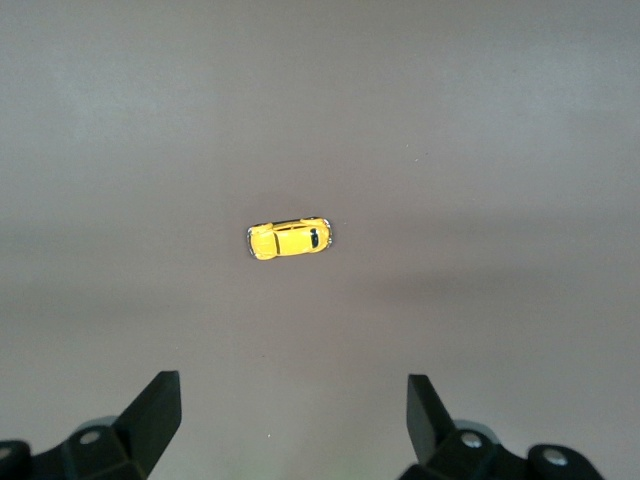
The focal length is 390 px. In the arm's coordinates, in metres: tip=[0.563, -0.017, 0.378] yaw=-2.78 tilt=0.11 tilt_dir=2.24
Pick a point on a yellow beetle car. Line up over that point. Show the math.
Yellow beetle car: pixel (305, 235)
Spot straight below the gripper: (302, 229)
Error right in the picture ≈ 0.003 m
Error up in the picture ≈ -0.008 m
Picture right, in the arm's axes = (cos(yaw), sin(yaw)) = (cos(-2.78), sin(-2.78)) = (-0.935, -0.354)
Picture up, in the arm's axes = (-sin(yaw), cos(yaw)) = (0.354, -0.935)
Move = error right * picture right + error up * picture up = 0.003 * (-0.935, -0.354) + (-0.008) * (0.354, -0.935) = (-0.006, 0.006) m
Target = tip + move = (0.563, -0.017) + (-0.006, 0.006) = (0.557, -0.011) m
Distance to move = sqrt((-0.006)^2 + 0.006^2) = 0.008 m
Lined up already (within 0.02 m)? 0.008 < 0.02, so yes
